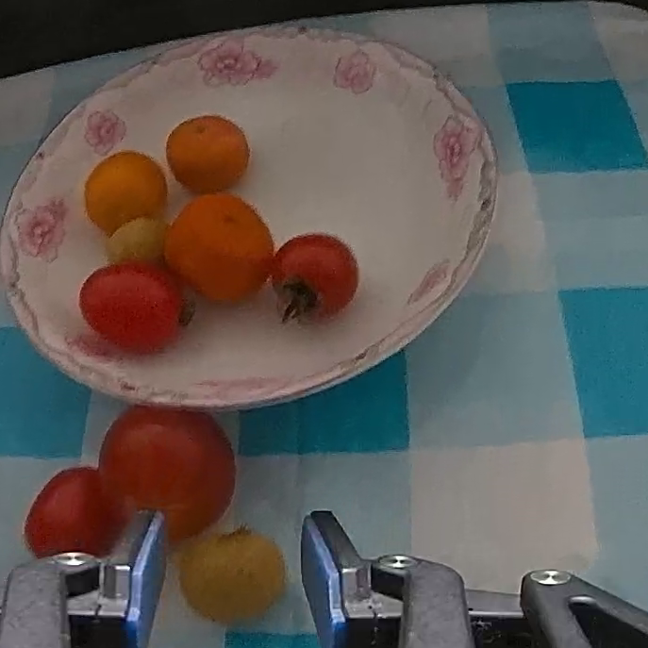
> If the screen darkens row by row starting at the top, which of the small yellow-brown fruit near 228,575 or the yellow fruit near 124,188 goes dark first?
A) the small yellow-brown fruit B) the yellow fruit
B
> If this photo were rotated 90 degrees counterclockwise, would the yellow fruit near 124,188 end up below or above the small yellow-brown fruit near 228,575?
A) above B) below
B
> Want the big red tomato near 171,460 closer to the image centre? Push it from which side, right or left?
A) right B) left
B
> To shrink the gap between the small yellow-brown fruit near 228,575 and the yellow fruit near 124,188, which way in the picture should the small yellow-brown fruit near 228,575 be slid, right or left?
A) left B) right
A
